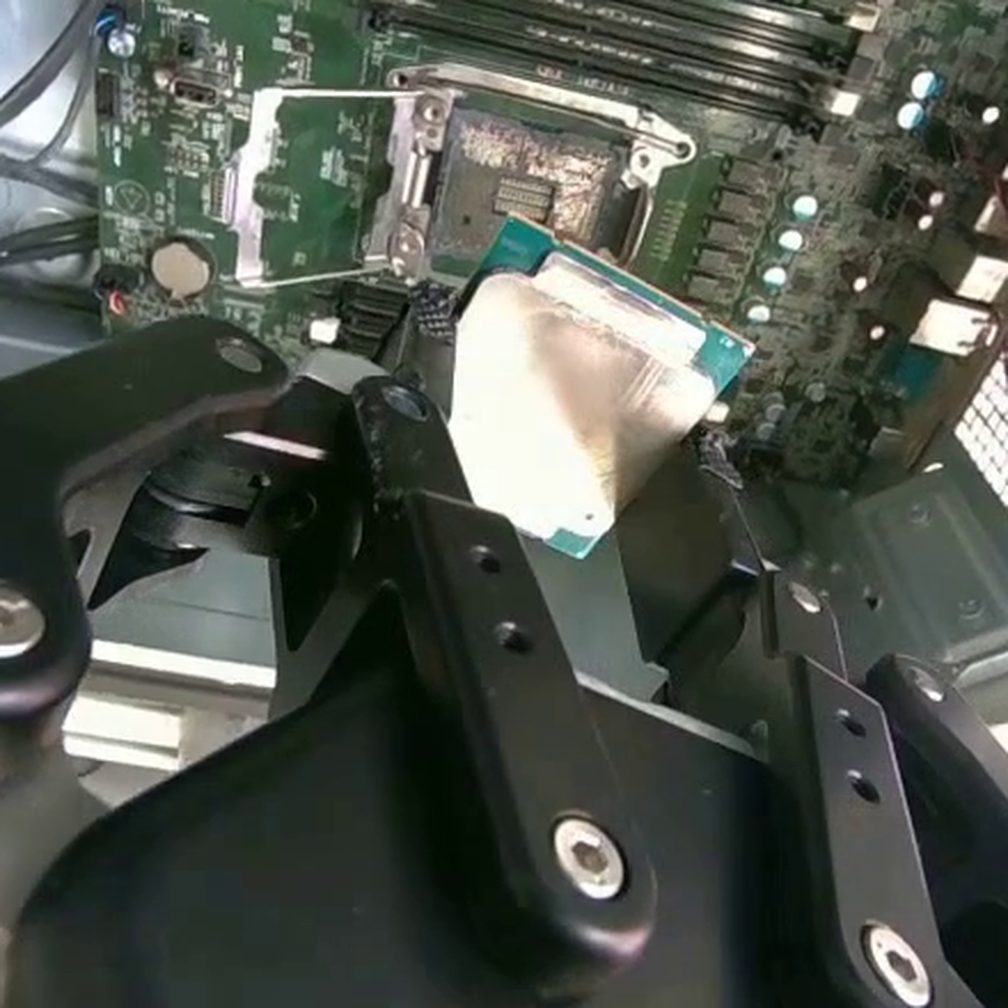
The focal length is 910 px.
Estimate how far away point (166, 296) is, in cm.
33.2
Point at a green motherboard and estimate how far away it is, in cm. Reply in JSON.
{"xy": [823, 67], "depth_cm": 27.7}
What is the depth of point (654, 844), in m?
0.074
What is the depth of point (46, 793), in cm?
6.1
